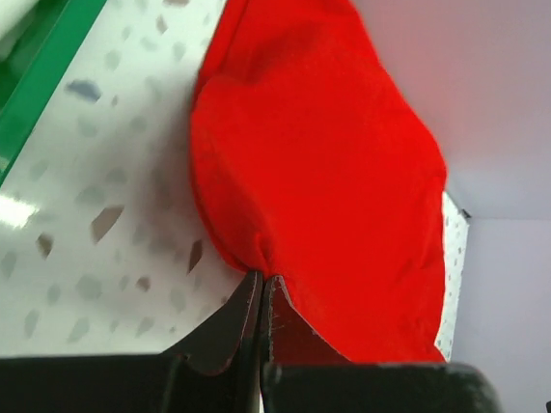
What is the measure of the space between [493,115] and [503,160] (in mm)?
145

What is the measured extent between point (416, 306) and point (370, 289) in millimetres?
109

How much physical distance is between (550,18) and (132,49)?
1.334ft

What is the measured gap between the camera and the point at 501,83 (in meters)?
0.481

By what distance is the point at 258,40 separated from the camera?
32.9 centimetres

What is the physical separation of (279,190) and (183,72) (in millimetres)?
125

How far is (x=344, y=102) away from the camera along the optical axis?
1.322ft

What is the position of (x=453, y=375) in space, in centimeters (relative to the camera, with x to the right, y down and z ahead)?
(1.6, 1.5, 3.2)

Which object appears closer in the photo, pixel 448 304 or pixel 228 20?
pixel 228 20

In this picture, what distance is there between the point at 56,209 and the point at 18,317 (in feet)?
0.200

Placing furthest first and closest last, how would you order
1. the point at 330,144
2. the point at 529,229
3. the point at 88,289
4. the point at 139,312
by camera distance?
the point at 529,229 > the point at 330,144 > the point at 139,312 > the point at 88,289

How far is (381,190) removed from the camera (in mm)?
463

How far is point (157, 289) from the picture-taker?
0.866ft

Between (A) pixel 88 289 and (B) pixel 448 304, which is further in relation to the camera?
(B) pixel 448 304

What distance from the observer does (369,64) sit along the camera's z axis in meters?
0.437

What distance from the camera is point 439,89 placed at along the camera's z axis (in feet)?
1.712

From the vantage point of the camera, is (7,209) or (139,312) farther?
(139,312)

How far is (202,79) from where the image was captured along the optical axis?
0.956ft

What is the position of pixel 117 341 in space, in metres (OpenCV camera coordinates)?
(-0.102, 0.087, 0.242)

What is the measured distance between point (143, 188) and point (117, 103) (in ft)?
0.184

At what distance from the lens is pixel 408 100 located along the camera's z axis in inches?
22.23

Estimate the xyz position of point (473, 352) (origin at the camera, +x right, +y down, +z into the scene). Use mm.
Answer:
(447, 330, 821)

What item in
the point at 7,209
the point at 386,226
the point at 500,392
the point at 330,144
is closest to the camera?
the point at 7,209
